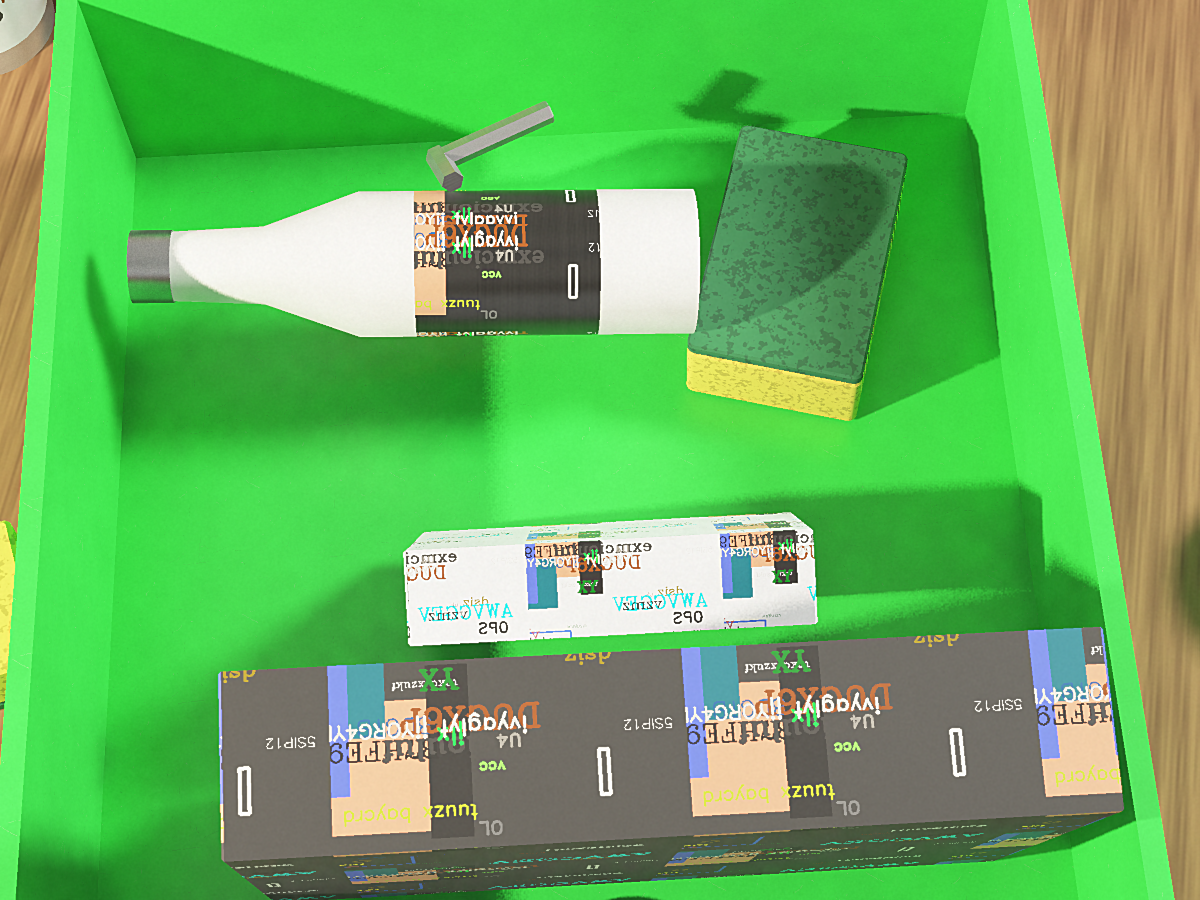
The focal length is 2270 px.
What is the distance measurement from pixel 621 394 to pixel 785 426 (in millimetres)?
72

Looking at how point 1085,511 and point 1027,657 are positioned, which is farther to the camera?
point 1085,511

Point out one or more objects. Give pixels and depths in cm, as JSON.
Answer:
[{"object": "box", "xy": [610, 579], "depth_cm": 85.0}, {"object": "sponge", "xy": [796, 273], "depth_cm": 96.4}]

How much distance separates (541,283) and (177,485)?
0.612 feet

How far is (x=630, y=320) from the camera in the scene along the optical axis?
0.929m

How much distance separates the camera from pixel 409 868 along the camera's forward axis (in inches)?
29.81

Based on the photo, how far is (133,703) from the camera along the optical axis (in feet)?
3.046

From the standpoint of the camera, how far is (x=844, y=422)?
97.7cm

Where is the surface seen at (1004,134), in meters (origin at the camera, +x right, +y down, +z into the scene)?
(0.169, -0.132, 0.951)

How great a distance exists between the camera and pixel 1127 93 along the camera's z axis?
1053 mm

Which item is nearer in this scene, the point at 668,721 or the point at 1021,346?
the point at 668,721

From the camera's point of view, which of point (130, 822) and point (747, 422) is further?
point (747, 422)

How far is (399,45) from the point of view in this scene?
38.63 inches

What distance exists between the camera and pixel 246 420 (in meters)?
0.985

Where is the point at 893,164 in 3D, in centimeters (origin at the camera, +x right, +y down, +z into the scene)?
(12.8, -12.4, 98.8)

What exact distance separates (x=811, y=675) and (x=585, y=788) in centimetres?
8.0

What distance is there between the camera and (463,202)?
36.28 inches

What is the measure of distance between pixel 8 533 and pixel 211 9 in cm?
23.4
